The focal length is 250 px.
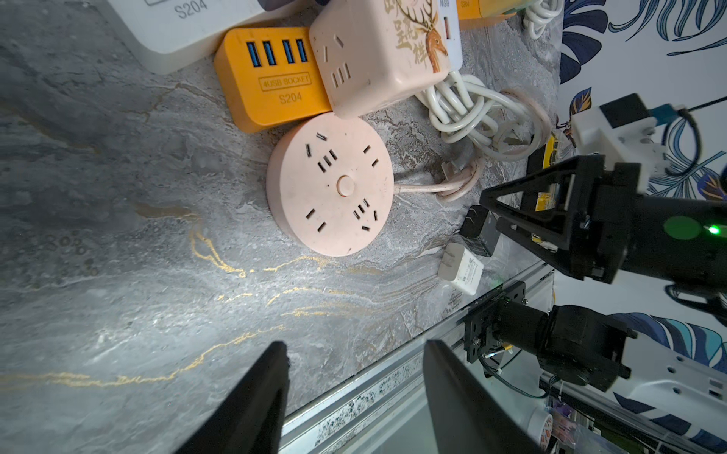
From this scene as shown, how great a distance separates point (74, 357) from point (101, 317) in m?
0.02

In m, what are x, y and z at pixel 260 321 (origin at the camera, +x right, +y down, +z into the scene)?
(-0.073, 0.074, 0.191)

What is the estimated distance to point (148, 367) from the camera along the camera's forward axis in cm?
15.2

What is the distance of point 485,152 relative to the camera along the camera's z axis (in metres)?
0.30

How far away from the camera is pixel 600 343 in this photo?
308mm

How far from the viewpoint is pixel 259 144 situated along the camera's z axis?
18.0 cm

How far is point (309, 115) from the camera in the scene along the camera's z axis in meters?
0.17

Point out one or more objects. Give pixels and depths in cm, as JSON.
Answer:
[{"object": "round pink socket", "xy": [330, 184], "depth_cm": 18.6}]

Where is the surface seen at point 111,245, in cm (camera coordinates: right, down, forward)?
(-13.2, 1.5, 13.6)

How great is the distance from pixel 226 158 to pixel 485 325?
41.5 cm

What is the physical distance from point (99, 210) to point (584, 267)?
1.064 feet

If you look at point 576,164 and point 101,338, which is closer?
point 101,338

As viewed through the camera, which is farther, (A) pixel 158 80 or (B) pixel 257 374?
(A) pixel 158 80

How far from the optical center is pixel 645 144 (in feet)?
0.74

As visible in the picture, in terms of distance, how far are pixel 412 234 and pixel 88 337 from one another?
25.6cm

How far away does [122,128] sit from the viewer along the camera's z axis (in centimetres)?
13.4

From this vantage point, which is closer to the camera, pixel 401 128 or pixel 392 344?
pixel 401 128

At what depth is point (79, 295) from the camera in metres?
0.13
